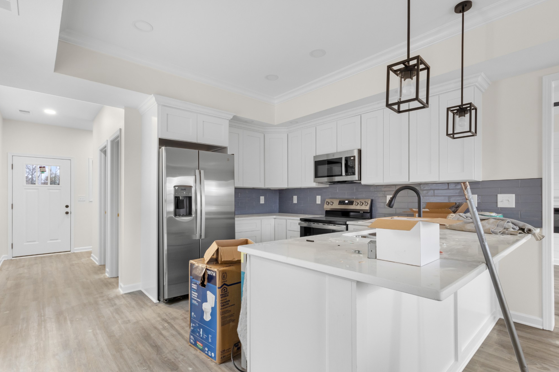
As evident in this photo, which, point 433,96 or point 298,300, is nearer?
point 298,300

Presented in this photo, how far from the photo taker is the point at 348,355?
1065mm

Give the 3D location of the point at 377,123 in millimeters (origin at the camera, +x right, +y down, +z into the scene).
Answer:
(1177, -746, 3490)

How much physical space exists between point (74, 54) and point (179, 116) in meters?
1.09

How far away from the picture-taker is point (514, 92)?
106 inches

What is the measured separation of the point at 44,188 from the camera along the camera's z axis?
588 cm

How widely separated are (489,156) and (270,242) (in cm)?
241

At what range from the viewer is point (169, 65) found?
10.9ft

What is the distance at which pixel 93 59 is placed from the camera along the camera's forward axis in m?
2.84

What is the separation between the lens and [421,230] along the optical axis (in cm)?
104

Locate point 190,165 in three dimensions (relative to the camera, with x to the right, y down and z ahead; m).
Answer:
(-1.01, -0.23, 3.32)

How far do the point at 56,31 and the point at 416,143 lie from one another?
3262mm

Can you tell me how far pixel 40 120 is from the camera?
5.56 m

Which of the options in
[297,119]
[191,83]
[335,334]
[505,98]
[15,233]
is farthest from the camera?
[15,233]

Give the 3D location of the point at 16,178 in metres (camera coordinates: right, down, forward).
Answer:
(-5.00, -0.15, 5.61)

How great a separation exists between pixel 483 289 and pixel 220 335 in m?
1.98

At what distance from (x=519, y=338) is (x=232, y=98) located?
3.94 m

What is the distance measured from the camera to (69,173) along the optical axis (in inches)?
243

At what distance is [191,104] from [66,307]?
2.56m

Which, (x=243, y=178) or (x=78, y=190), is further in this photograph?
(x=78, y=190)

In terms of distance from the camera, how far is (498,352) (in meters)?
2.13

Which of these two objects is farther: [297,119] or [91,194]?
[91,194]

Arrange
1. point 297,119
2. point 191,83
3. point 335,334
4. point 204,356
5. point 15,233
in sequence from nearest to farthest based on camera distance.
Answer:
1. point 335,334
2. point 204,356
3. point 191,83
4. point 297,119
5. point 15,233
